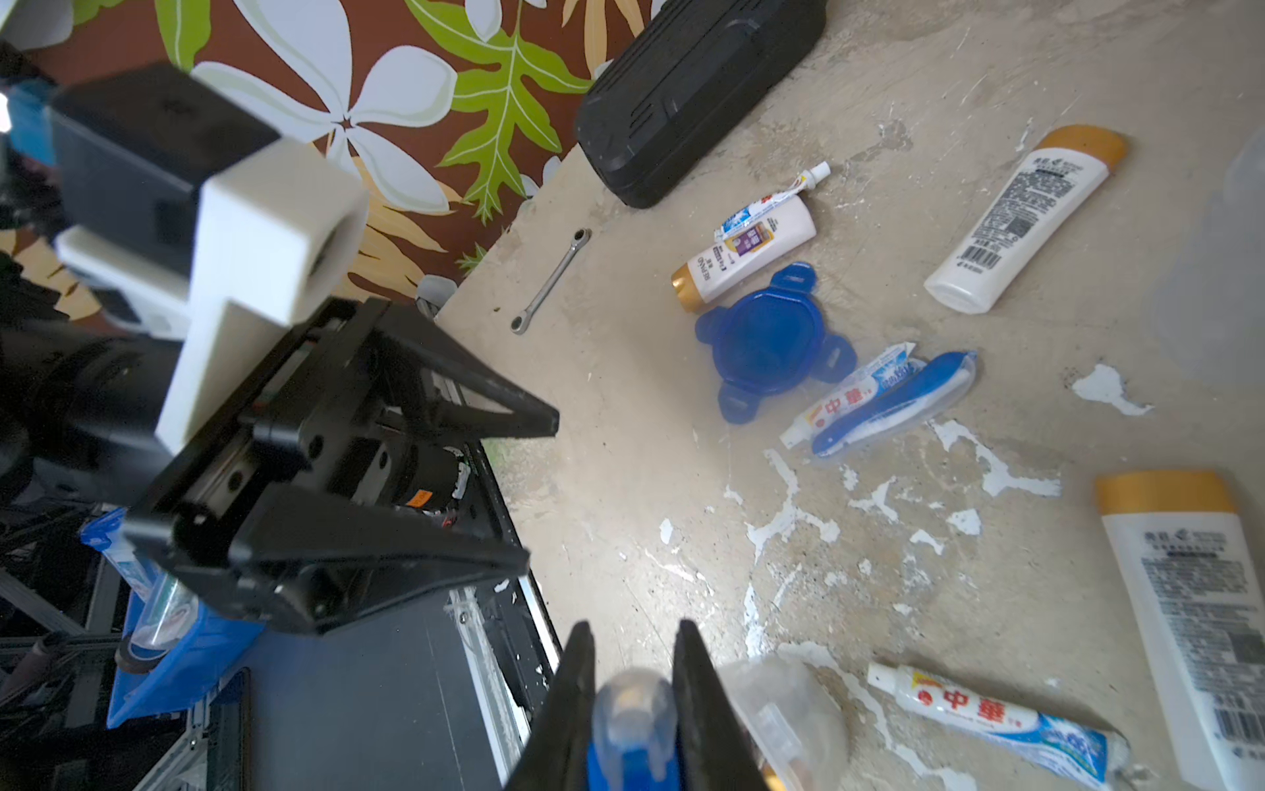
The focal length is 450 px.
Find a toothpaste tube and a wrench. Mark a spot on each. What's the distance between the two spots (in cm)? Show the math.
Toothpaste tube: pixel (889, 369), depth ~ 29.0 cm
Wrench: pixel (520, 322), depth ~ 52.4 cm
Offset across the image ~ 30.4 cm
Depth offset = 52.4 - 29.0 = 23.4 cm
Straight-line distance = sqrt(offset across the image**2 + depth offset**2) = sqrt(30.4**2 + 23.4**2) = 38.4 cm
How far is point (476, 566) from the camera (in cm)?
15.3
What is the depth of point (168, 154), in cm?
8.7
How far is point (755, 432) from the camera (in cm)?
33.7
